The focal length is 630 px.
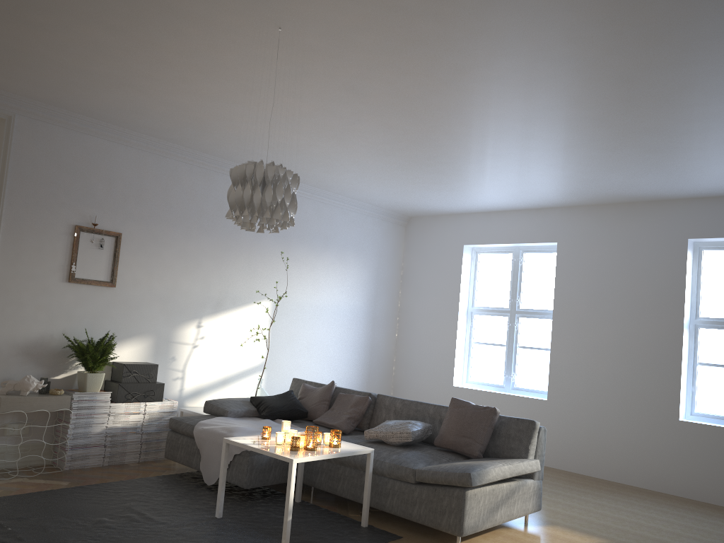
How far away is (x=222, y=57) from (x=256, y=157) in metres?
2.21

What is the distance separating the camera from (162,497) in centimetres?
433

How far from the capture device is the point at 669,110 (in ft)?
12.7

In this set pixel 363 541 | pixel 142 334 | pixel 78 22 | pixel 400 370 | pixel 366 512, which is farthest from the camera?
pixel 400 370

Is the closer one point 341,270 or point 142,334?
point 142,334

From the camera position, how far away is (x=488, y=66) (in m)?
3.48

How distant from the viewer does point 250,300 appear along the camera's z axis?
253 inches

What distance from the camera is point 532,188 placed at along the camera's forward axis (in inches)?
241

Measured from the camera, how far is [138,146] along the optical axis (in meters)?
5.47

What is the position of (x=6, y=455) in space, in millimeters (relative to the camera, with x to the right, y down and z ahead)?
(-2673, 1309, 4708)

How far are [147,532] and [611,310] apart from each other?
4.81 m

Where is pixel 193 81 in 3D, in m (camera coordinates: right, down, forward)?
(-1.10, -1.30, 4.09)

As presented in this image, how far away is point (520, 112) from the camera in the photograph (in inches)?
162

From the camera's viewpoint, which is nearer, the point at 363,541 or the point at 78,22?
the point at 78,22

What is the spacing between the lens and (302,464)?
14.8 ft

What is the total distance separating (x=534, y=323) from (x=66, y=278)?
4.88 m

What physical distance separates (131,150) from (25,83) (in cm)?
114

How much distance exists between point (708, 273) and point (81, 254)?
18.7 feet

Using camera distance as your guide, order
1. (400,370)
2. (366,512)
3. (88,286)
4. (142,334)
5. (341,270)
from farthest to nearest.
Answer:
(400,370)
(341,270)
(142,334)
(88,286)
(366,512)

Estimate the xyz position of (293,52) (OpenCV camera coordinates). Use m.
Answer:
(-0.38, -1.28, 3.52)

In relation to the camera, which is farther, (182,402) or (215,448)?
(182,402)

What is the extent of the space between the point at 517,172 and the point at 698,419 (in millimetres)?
2906

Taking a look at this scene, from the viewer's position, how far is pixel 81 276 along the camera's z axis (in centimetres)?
514
